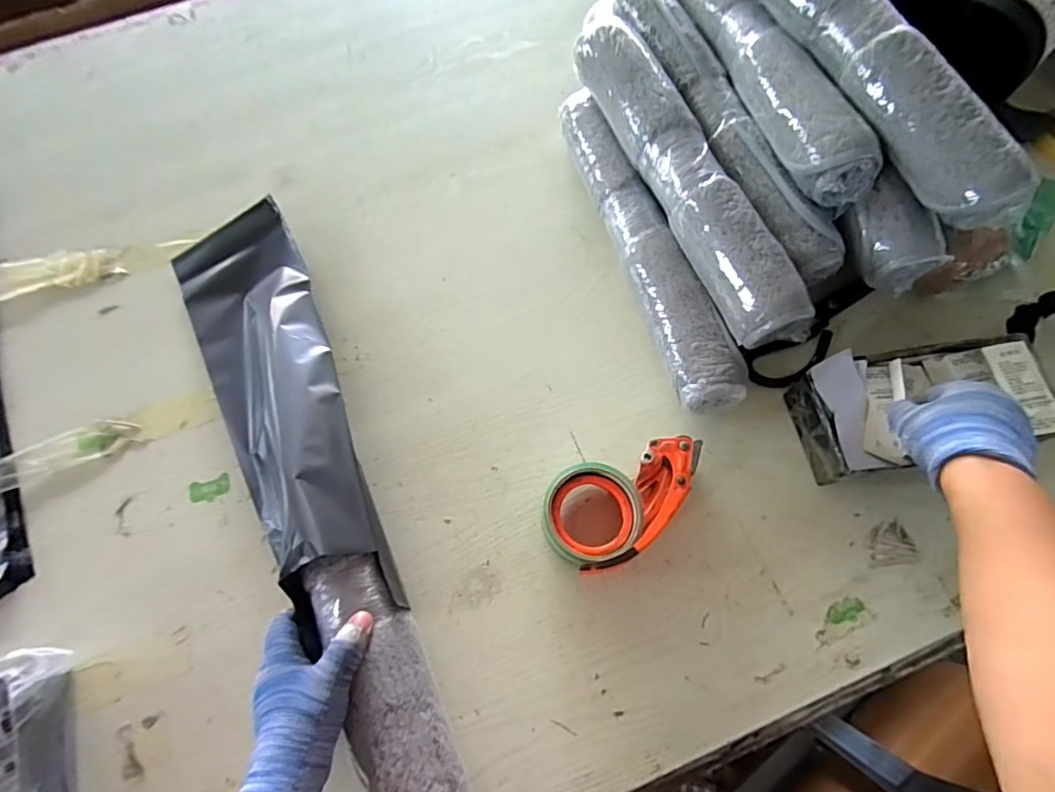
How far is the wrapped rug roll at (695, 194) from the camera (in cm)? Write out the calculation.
Edges: (591, 12), (785, 339)
True size ≈ 37.7 cm
Size in pixels = √((785 − 591)² + (339 − 12)²) = 380 px
Focal length ≈ 520 px
Depth = focal length × true size ÷ size in pixels = 520 × 37.7 ÷ 380 = 51.6 cm
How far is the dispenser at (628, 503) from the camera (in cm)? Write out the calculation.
Edges: (542, 519), (697, 468)
True size ≈ 15.1 cm
Size in pixels = √((697 − 542)² + (519 − 468)²) = 163 px
Depth = focal length × true size ÷ size in pixels = 520 × 15.1 ÷ 163 = 48.2 cm
